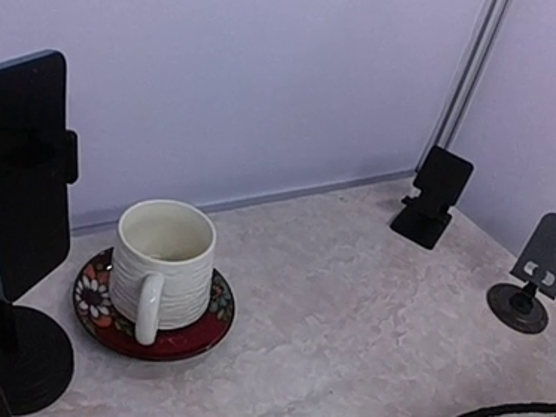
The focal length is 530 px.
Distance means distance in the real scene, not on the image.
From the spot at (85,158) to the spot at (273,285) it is 25.2 centimetres.
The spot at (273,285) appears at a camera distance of 58.7 centimetres.
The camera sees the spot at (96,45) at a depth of 48.6 centimetres.
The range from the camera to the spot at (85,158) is 55.7 centimetres.
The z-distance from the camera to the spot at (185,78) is 57.0 centimetres.
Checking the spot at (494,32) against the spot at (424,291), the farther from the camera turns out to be the spot at (494,32).
